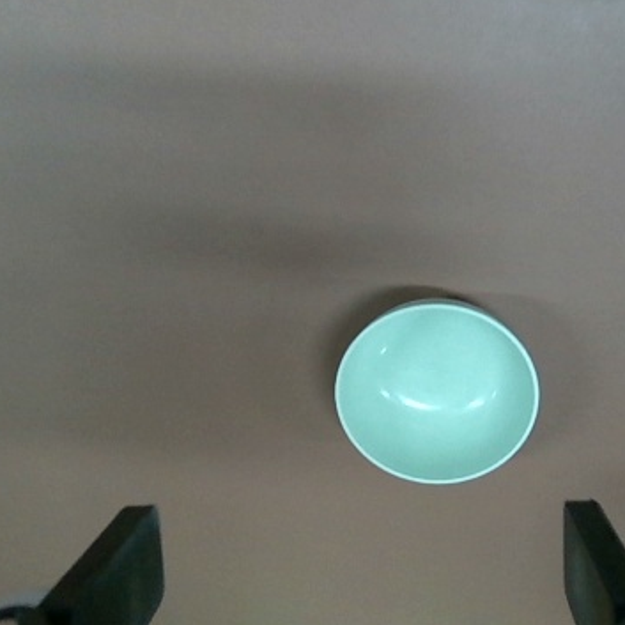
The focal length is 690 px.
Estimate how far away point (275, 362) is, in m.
0.512
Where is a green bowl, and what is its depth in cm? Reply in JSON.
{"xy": [434, 386], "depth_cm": 50.5}
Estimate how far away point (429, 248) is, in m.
0.476
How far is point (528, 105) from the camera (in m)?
0.440
